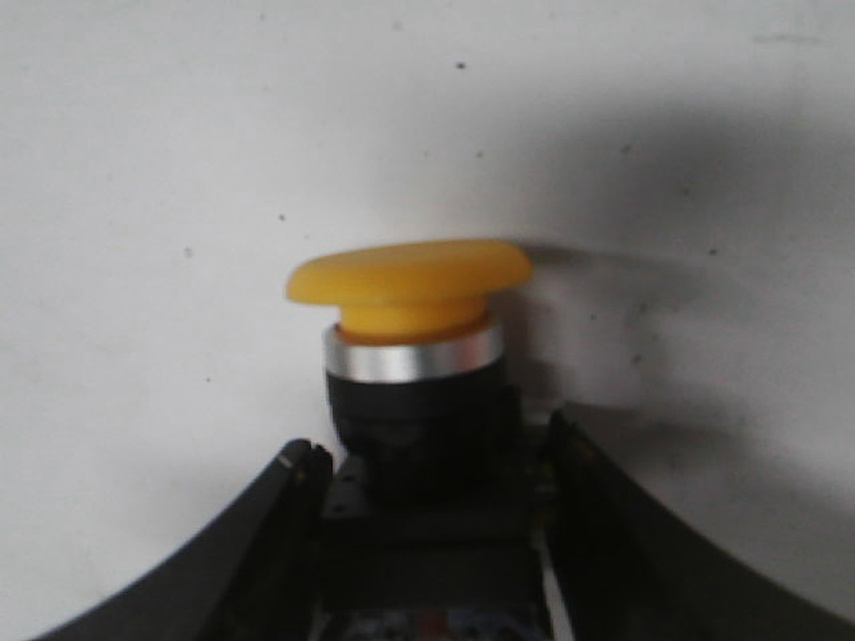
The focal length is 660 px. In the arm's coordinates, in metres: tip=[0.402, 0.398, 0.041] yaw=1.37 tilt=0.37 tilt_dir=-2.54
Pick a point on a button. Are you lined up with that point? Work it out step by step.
Button: pixel (412, 350)
Where the gripper would land: (440, 485)
Error right in the picture: about 0.002 m
Error up in the picture: about 0.028 m
Picture right, in the arm's axes = (cos(yaw), sin(yaw)) = (cos(1.37), sin(1.37)) = (0.199, 0.980)
Picture up, in the arm's axes = (-sin(yaw), cos(yaw)) = (-0.980, 0.199)
Move = error right * picture right + error up * picture up = 0.002 * (0.199, 0.980) + 0.028 * (-0.980, 0.199) = (-0.027, 0.008) m
Target = tip + move = (0.402, 0.398) + (-0.027, 0.008) = (0.375, 0.406) m
Distance to move = sqrt((-0.027)^2 + 0.008^2) = 0.028 m
Lined up (within 0.02 m)? 0.028 >= 0.02, so no
